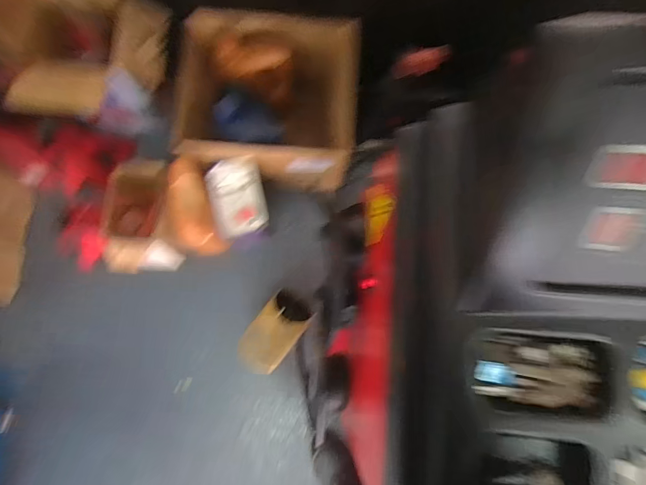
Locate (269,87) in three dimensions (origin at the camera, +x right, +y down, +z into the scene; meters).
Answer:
(-0.143, -0.415, 1.011)

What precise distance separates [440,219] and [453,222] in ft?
0.058

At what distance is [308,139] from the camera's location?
1154 millimetres

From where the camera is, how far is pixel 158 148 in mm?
1025

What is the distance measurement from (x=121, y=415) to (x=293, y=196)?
841mm

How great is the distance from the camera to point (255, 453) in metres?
1.096

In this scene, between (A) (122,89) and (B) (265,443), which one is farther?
(B) (265,443)

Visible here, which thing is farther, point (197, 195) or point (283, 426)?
point (283, 426)

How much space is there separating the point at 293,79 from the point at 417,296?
0.806 metres

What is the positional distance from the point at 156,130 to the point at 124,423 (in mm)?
872

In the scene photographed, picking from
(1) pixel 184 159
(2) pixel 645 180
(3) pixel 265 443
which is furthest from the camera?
(3) pixel 265 443

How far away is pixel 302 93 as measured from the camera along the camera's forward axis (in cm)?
106.5

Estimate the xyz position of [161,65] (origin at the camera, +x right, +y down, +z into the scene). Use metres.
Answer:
(-0.397, -0.433, 0.924)

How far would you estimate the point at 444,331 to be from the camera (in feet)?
1.217

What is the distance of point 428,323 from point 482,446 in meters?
0.124

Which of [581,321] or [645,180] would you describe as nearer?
[645,180]

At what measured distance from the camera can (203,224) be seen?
0.953m

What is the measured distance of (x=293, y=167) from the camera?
1.003 metres

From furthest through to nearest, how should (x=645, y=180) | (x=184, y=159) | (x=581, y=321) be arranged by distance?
1. (x=184, y=159)
2. (x=581, y=321)
3. (x=645, y=180)

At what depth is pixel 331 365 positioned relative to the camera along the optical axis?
0.801 metres

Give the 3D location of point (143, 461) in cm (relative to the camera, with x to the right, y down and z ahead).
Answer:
(-52.3, 64.0, 110.0)

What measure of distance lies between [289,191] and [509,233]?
30.23 inches

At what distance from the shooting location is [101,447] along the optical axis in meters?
1.102
